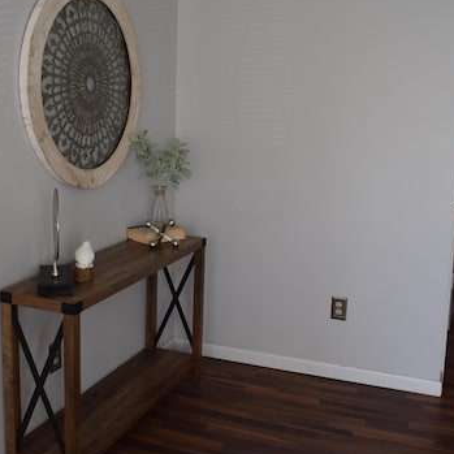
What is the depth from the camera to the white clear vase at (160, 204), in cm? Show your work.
Edge pixels: (160, 185), (160, 228)
Physical size across the view ≈ 20.3 cm
Size in pixels = 228 - 185 = 43 px
Focal length ≈ 690 px
Depth = focal length × physical size / size in pixels = 690 × 20.3 / 43 = 325.7 cm
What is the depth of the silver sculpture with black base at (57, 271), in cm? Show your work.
Edge pixels: (55, 187), (55, 296)
Physical size across the view ≈ 36.8 cm
Size in pixels = 296 - 187 = 109 px
Depth = focal length × physical size / size in pixels = 690 × 36.8 / 109 = 233.0 cm
